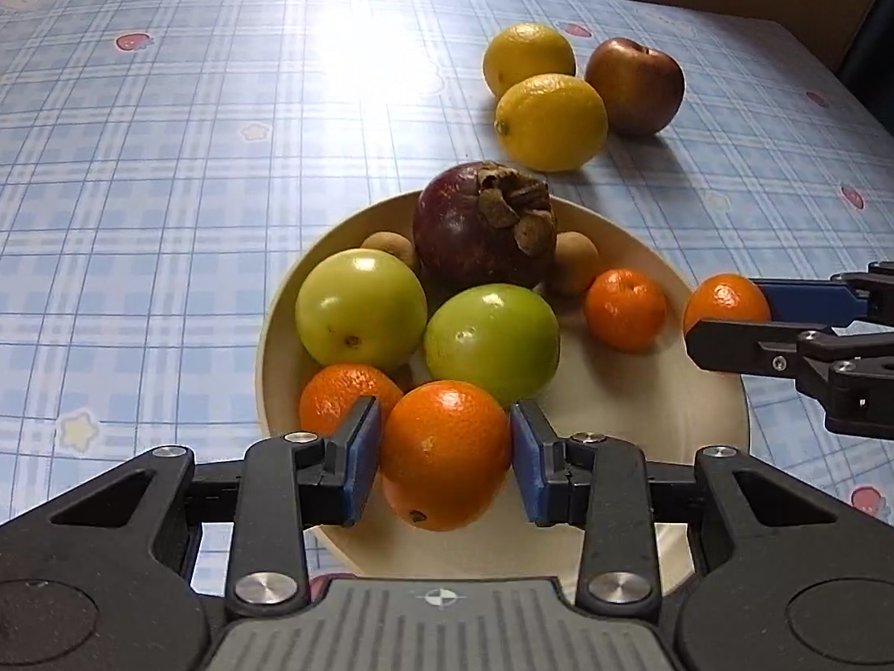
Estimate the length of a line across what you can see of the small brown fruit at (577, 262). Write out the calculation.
Physical size ≈ 2.8 cm
Edges: (569, 296), (584, 236)
Size in the image = sqrt((584 - 569)^2 + (296 - 236)^2) = 62 px
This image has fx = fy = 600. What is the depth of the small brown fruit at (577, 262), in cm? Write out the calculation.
Distance from the camera = focal length * physical size / size in the image = 600 * 2.8 / 62 = 27.1 cm
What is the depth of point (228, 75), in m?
0.346
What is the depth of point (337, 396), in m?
0.183
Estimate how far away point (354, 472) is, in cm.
10.1
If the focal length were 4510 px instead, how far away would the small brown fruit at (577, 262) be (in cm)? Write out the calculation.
Distance from the camera = focal length * physical size / size in the image = 4510 * 2.8 / 62 = 203.7 cm
